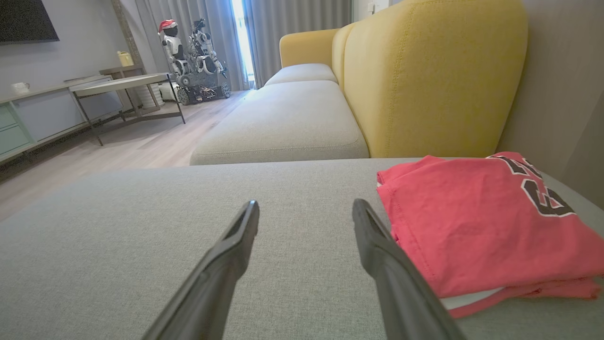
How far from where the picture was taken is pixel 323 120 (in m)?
0.80

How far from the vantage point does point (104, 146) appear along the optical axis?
6.360 ft

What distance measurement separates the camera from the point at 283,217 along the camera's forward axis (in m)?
0.33

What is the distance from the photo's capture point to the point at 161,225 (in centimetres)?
34.0

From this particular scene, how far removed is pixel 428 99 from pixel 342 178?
1.031 ft

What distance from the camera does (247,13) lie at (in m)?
3.19

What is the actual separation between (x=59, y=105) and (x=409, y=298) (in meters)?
2.90

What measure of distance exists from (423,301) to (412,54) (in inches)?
22.74

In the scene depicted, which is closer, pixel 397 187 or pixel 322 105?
pixel 397 187

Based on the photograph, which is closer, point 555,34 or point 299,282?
point 299,282

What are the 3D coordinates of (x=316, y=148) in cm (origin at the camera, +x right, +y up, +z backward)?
(4.1, 11.5, -67.3)

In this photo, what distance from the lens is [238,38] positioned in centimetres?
335.7

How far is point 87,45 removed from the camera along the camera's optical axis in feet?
7.78

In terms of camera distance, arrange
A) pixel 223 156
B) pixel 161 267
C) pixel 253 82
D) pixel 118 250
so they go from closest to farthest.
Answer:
pixel 161 267 < pixel 118 250 < pixel 223 156 < pixel 253 82

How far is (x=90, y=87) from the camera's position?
1.83m

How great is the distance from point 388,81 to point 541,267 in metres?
0.48

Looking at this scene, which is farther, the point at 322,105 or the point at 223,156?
the point at 322,105

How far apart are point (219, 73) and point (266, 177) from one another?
3.38 meters

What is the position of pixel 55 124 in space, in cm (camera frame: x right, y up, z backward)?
(-208.4, 53.7, -186.5)

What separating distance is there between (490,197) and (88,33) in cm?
371.7

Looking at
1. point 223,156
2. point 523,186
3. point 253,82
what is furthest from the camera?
point 253,82

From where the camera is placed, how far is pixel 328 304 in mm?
224

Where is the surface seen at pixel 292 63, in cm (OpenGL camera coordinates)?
(-11.2, 147.5, -273.0)
